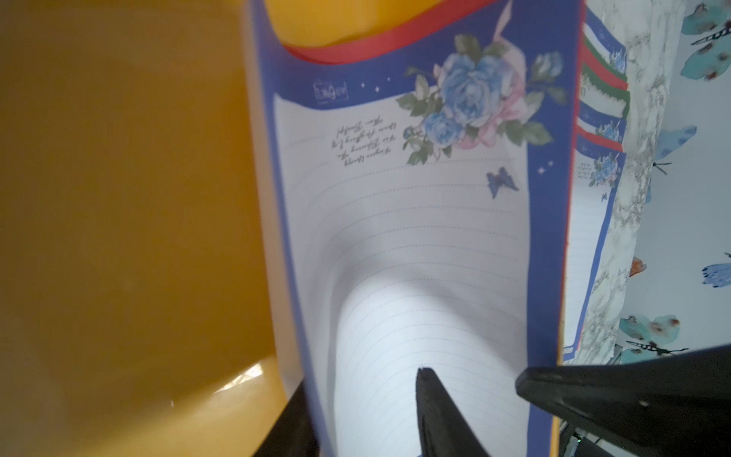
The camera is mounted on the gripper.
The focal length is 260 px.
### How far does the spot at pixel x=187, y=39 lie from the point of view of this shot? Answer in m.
~0.077 m

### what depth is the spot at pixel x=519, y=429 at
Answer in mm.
~137 mm

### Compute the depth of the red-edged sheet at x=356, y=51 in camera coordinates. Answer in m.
~0.103 m

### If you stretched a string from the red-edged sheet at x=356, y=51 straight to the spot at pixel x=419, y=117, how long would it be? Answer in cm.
~3.6 cm

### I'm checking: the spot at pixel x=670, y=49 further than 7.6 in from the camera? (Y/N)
Y

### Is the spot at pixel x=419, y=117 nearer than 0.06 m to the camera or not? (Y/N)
N

